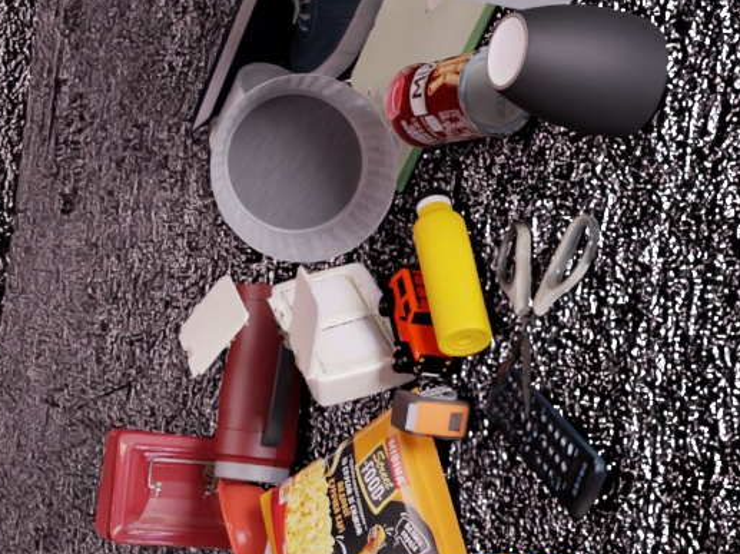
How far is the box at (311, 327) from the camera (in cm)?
113.1
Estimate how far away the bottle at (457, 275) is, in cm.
106.1
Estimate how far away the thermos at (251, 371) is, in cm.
134.2
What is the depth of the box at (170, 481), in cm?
146.3
